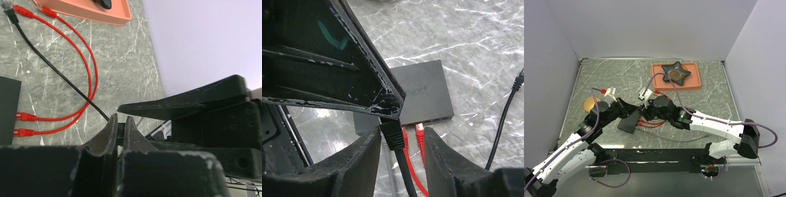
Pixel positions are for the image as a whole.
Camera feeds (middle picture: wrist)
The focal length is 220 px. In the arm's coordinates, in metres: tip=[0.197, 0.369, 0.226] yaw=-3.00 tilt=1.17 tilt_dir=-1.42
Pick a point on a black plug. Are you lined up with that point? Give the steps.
Black plug: at (391, 133)
Where the gripper would land if lowered vertically: (401, 132)
Error right in the picture ≈ -0.006 m
Error up in the picture ≈ -0.003 m
Picture right, in the arm's axes = (cos(yaw), sin(yaw)) = (cos(-3.00), sin(-3.00)) = (-0.990, -0.141)
Picture up, in the arm's axes = (-sin(yaw), cos(yaw)) = (0.141, -0.990)
Move = error right * picture right + error up * picture up = -0.006 * (-0.990, -0.141) + (-0.003) * (0.141, -0.990) = (0.006, 0.004) m
Target = tip + move = (0.197, 0.369) + (0.006, 0.004) = (0.203, 0.373) m
Length of the move = sqrt(0.006^2 + 0.004^2) = 0.007 m
Lined up (within 0.02 m)? 0.007 < 0.02, so yes
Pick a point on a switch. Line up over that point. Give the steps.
Switch: at (418, 89)
Where the gripper would land if lowered vertically: (401, 132)
Error right in the picture ≈ 0.015 m
Error up in the picture ≈ 0.103 m
Picture right, in the arm's axes = (cos(yaw), sin(yaw)) = (cos(-3.00), sin(-3.00)) = (-0.990, -0.141)
Picture up, in the arm's axes = (-sin(yaw), cos(yaw)) = (0.141, -0.990)
Move = error right * picture right + error up * picture up = 0.015 * (-0.990, -0.141) + 0.103 * (0.141, -0.990) = (0.000, -0.104) m
Target = tip + move = (0.197, 0.369) + (0.000, -0.104) = (0.197, 0.265) m
Length of the move = sqrt(0.000^2 + (-0.104)^2) = 0.104 m
Lined up to begin with (within 0.02 m)? 0.104 >= 0.02, so no
